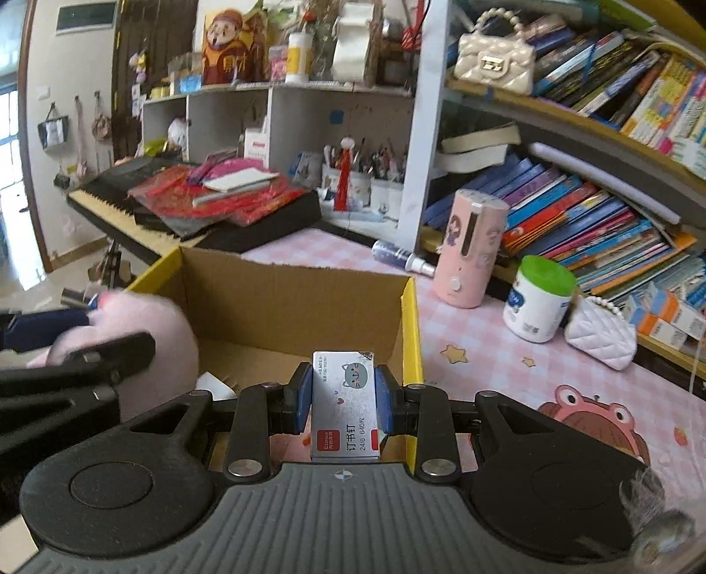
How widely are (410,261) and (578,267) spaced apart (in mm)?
320

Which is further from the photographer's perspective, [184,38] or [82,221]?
[82,221]

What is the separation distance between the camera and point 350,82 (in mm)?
465

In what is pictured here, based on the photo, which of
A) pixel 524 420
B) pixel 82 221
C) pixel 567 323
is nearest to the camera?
pixel 524 420

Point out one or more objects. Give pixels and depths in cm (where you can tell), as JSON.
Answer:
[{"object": "white quilted purse", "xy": [602, 334], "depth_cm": 35.8}, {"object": "green-lidded white jar", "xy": [541, 298], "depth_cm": 38.0}, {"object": "pink checked tablecloth", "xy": [486, 353], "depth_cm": 38.9}, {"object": "pink cylinder", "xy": [470, 247], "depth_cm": 42.1}, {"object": "plush pig", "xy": [146, 322]}, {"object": "small spray bottle", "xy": [399, 256], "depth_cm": 54.1}]

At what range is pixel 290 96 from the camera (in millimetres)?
712

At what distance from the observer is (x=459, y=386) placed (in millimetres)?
339

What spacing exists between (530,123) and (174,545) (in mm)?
652

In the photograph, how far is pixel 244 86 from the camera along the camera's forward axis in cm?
70.4

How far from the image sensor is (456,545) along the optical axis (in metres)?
0.036

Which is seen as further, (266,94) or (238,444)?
(266,94)

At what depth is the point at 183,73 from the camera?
0.866 metres

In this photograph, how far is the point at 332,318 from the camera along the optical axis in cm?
31.3

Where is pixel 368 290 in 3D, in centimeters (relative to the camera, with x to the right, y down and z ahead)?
(2.4, -0.3, 29.6)

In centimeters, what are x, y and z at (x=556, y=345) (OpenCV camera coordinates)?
(31.9, 7.8, 41.0)

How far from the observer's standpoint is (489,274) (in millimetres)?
451

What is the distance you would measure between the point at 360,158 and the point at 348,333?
0.566 metres

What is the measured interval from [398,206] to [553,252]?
360 mm
